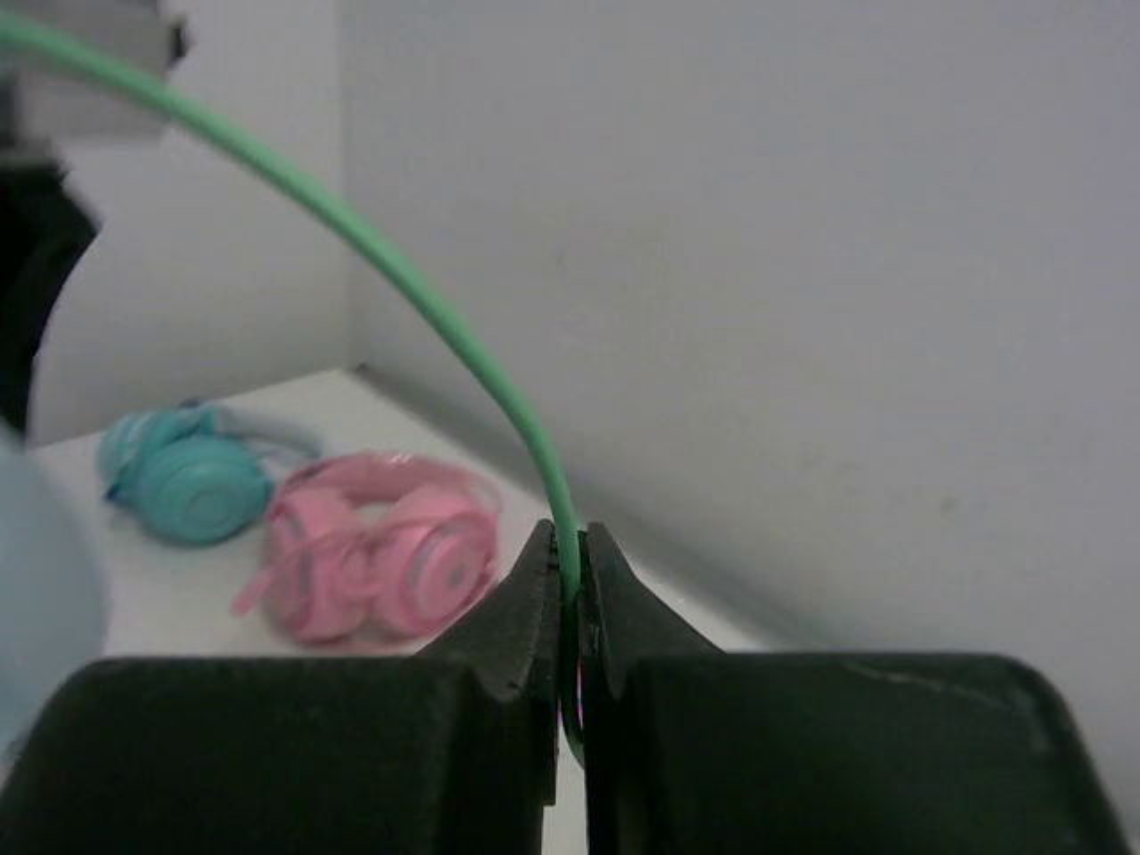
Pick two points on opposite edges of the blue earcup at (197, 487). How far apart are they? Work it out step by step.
Physical size ~ 8.3 cm
Edge pixels: (175, 442), (223, 538)
Apparent size = sqrt((223 - 175)**2 + (538 - 442)**2) = 107 px
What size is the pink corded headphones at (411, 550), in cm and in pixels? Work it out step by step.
Physical size ~ 15.6 cm
Edge pixels: (265, 544), (496, 554)
Apparent size = sqrt((496 - 265)**2 + (554 - 544)**2) = 231 px
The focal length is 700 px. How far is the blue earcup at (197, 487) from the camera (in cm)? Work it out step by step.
Depth = focal length * physical size / apparent size = 700 * 8.3 / 107 = 54.3 cm
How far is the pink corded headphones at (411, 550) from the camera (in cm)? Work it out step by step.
Depth = focal length * physical size / apparent size = 700 * 15.6 / 231 = 47.3 cm
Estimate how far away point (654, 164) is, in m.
0.574
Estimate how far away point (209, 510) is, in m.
0.534
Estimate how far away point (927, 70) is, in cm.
42.9
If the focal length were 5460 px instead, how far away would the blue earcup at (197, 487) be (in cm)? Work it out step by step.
Depth = focal length * physical size / apparent size = 5460 * 8.3 / 107 = 423.5 cm
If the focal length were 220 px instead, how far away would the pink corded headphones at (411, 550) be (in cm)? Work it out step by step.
Depth = focal length * physical size / apparent size = 220 * 15.6 / 231 = 14.9 cm
